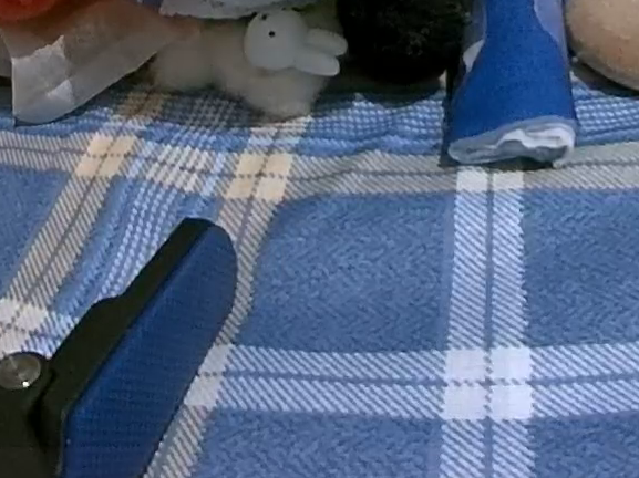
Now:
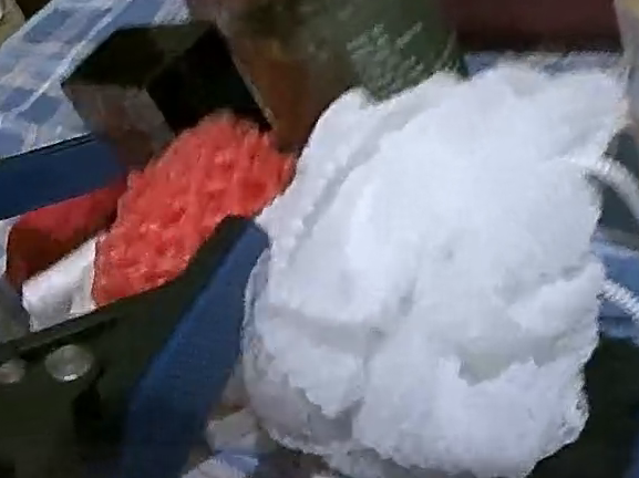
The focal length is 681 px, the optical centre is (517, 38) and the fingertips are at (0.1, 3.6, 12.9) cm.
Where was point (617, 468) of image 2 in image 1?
[461, 25]
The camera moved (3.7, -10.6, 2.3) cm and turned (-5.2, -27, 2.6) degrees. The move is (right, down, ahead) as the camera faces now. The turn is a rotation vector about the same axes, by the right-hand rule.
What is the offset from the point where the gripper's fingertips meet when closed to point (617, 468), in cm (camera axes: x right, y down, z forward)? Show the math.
In image 1: (461, 25)
Lens distortion: too large to triangulate
Depth by eye ≈ 11.5 cm
Right of the camera ≈ 2.0 cm
Down from the camera ≈ 8.6 cm
Offset = (right, down, depth) - fingertips = (2.0, 8.6, 11.5) - (0.1, 3.6, 12.9) = (1.9, 5.0, -1.4) cm
Between the fingers? no
